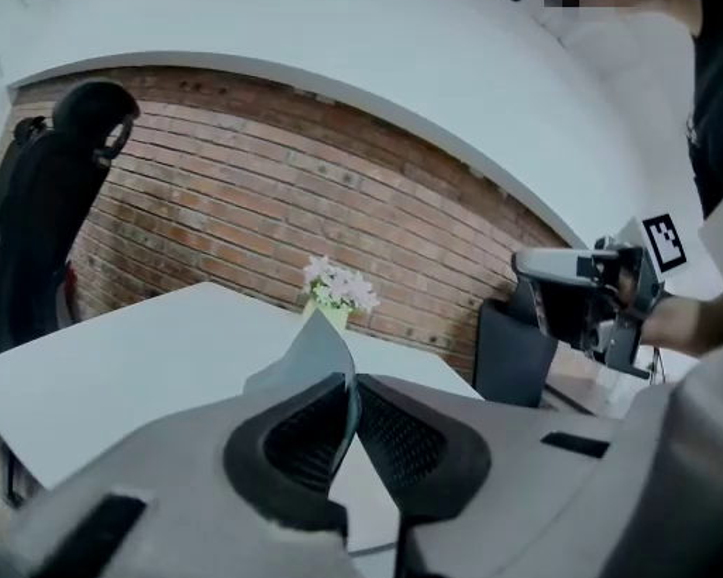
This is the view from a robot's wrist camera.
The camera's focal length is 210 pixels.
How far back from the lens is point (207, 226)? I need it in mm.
566 millimetres

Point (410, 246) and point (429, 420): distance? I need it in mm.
689 millimetres

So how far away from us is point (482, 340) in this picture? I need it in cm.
70.7 centimetres

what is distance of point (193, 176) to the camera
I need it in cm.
52.2 centimetres

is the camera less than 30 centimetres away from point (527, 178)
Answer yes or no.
no

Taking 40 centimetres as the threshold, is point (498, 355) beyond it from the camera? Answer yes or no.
yes

